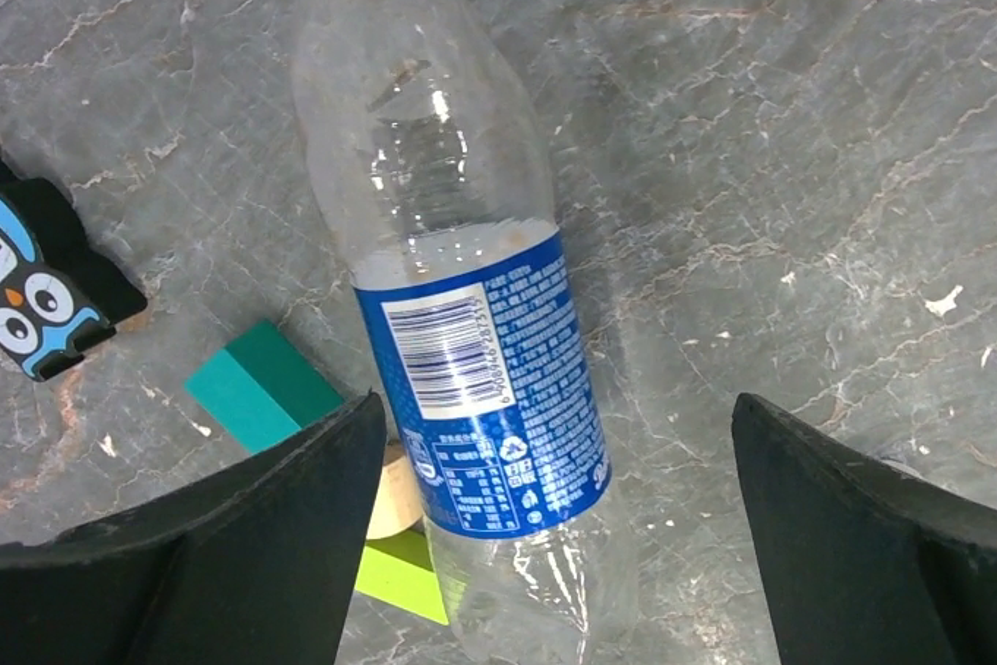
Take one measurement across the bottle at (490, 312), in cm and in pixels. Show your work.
Real size ≈ 5.2 cm
Opposite edges: (373, 350), (569, 288)
Size in the image = √((569 - 373)² + (350 - 288)²) = 206 px
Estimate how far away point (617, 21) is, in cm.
17.1
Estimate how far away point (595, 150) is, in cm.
18.5
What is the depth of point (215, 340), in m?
0.230
